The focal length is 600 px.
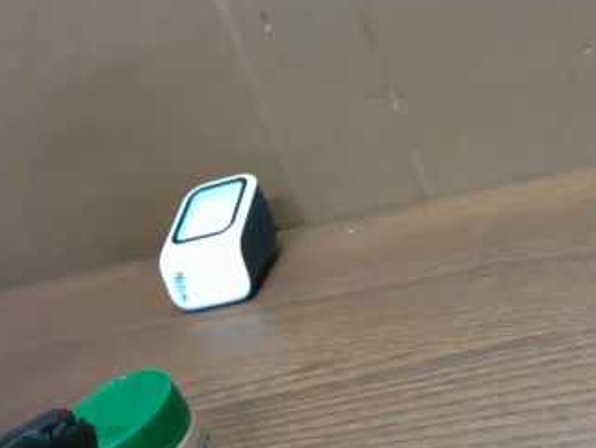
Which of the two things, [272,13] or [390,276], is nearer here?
[390,276]

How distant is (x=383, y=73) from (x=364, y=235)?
0.165 metres

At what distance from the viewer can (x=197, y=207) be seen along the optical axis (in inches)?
25.56

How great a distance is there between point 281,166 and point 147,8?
0.697 ft

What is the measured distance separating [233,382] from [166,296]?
229 millimetres

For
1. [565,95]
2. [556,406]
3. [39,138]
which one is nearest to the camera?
[556,406]

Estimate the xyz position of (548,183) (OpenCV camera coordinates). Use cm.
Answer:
(24.8, -4.1, 56.5)

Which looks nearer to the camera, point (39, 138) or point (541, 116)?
point (541, 116)

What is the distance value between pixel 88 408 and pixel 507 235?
34.7cm

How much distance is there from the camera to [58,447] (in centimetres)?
9.3

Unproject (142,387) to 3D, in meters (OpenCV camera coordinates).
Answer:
(-0.084, 0.091, 0.354)

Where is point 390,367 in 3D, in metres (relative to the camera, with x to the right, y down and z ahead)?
(0.065, 0.100, 0.415)

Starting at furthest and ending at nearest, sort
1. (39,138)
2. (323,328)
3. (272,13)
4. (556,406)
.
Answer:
(39,138) → (272,13) → (323,328) → (556,406)

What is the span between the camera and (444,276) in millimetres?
491

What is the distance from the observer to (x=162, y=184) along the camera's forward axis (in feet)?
2.537

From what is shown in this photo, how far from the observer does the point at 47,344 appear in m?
0.692

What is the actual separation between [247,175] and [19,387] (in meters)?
0.295

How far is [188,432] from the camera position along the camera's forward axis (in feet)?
1.104

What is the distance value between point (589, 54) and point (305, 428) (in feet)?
1.334

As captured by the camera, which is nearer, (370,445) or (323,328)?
(370,445)

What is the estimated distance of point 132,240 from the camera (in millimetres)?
841

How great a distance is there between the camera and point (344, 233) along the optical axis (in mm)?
648

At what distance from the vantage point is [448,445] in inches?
12.98
